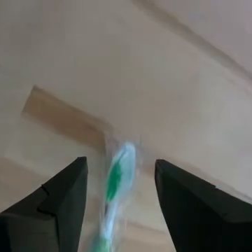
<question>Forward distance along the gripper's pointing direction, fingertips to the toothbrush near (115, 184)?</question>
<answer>~0.017 m</answer>
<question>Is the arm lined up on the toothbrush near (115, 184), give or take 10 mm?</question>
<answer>no</answer>
